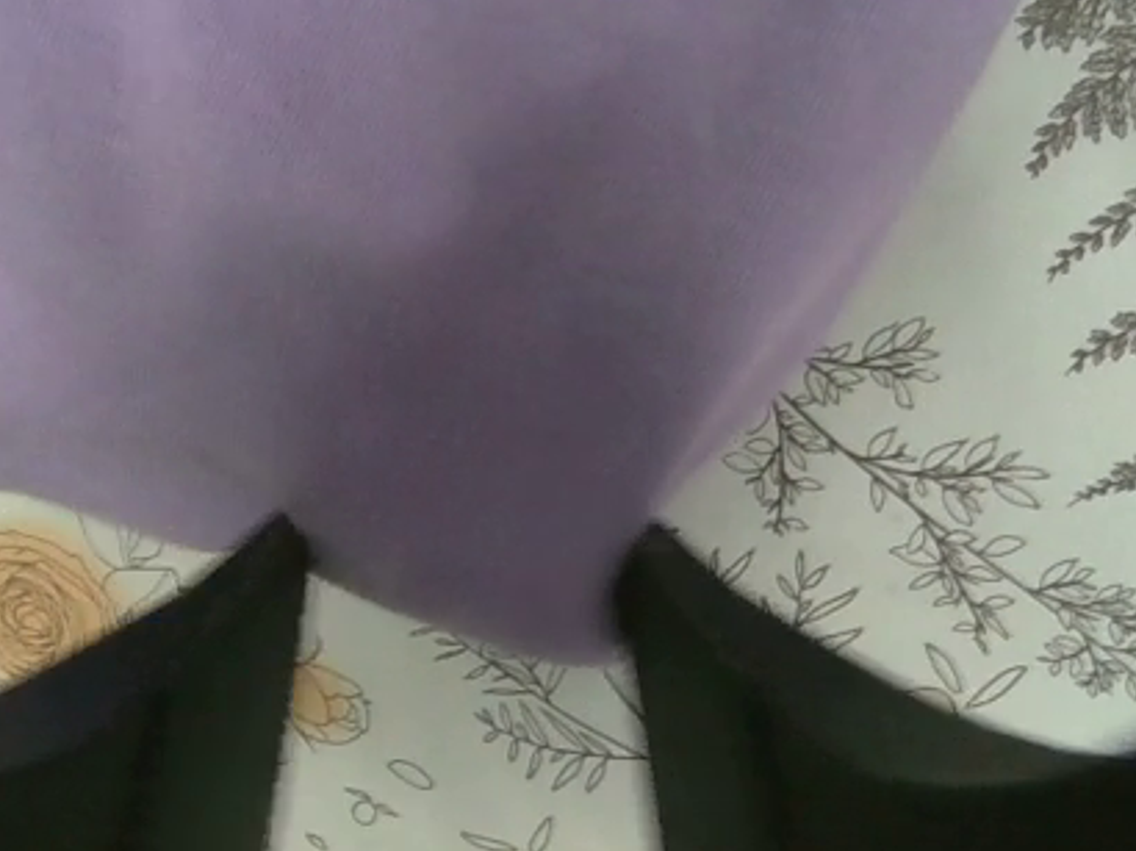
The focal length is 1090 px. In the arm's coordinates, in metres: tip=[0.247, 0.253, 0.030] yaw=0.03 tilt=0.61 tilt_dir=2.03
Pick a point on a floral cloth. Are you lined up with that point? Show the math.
Floral cloth: pixel (1054, 489)
Where the gripper would land if lowered straight down: (461, 532)
Gap right in the picture ≈ 0.075 m
Gap up in the picture ≈ 0.010 m
Picture right, in the arm's axes = (cos(yaw), sin(yaw)) = (cos(0.03), sin(0.03)) = (1.000, 0.030)
Picture up, in the arm's axes = (-sin(yaw), cos(yaw)) = (-0.030, 1.000)
Move = gap right * picture right + gap up * picture up = 0.075 * (1.000, 0.030) + 0.010 * (-0.030, 1.000) = (0.075, 0.012) m
Target = tip + move = (0.247, 0.253) + (0.075, 0.012) = (0.322, 0.265) m
Length of the move = sqrt(0.075^2 + 0.012^2) = 0.076 m
Lined up (within 0.02 m)? 0.076 >= 0.02, so no
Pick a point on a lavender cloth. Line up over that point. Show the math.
Lavender cloth: pixel (184, 128)
Where the gripper would land if lowered straight down: (461, 532)
Gap right in the picture ≈ -0.022 m
Gap up in the picture ≈ 0.056 m
Picture right, in the arm's axes = (cos(yaw), sin(yaw)) = (cos(0.03), sin(0.03)) = (1.000, 0.030)
Picture up, in the arm's axes = (-sin(yaw), cos(yaw)) = (-0.030, 1.000)
Move = gap right * picture right + gap up * picture up = -0.022 * (1.000, 0.030) + 0.056 * (-0.030, 1.000) = (-0.024, 0.055) m
Target = tip + move = (0.247, 0.253) + (-0.024, 0.055) = (0.223, 0.308) m
Length of the move = sqrt((-0.024)^2 + 0.055^2) = 0.060 m
Already lined up (within 0.02 m)? 0.060 >= 0.02, so no
